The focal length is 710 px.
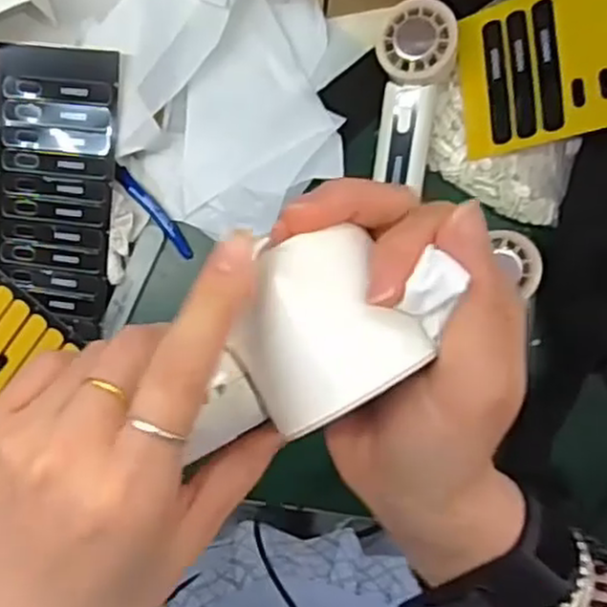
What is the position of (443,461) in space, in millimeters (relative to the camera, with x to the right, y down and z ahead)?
(41, 49, 228)

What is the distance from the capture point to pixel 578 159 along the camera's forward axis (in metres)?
0.543

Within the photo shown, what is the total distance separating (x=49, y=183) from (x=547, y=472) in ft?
1.538

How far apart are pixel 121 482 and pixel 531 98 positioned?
1.487ft

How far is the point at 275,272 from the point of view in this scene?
0.693 feet

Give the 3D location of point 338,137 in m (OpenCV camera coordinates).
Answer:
(0.024, -0.130, 0.568)

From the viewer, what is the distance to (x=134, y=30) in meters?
0.554

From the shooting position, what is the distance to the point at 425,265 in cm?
20.6

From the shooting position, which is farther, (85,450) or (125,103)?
(125,103)

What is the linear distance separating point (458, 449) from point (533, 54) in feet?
1.293

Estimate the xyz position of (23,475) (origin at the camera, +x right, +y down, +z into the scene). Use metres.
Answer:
(-0.078, 0.047, 0.188)

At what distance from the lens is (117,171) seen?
57.7cm

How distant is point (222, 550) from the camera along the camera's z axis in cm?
49.4

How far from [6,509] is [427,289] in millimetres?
135

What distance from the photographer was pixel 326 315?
20.9 centimetres

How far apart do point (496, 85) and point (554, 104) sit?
0.050 meters

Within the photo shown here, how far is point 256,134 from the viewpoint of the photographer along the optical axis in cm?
58.7

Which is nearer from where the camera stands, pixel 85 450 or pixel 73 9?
pixel 85 450

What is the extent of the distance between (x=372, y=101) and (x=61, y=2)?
10.39 inches

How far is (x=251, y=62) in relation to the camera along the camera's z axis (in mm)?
583
